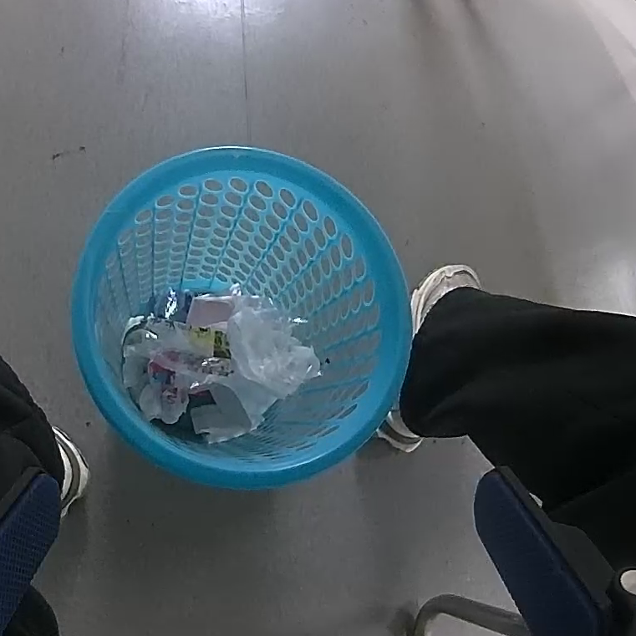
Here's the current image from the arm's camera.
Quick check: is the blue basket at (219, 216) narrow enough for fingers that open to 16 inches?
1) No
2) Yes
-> 2
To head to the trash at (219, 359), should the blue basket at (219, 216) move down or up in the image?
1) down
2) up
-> 1
